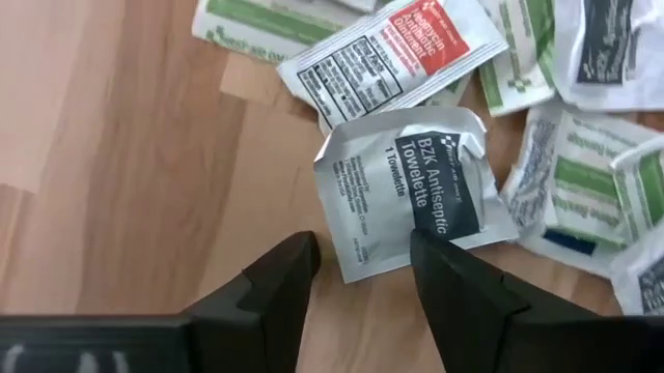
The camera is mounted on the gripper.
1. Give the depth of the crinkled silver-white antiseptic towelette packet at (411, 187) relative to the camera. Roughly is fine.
About 8 cm.
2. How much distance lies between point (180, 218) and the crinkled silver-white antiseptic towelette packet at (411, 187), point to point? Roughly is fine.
About 6 cm.
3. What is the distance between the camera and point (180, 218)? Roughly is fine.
About 8 cm.
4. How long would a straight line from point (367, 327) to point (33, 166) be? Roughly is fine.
About 9 cm.
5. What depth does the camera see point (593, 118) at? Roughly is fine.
About 8 cm.
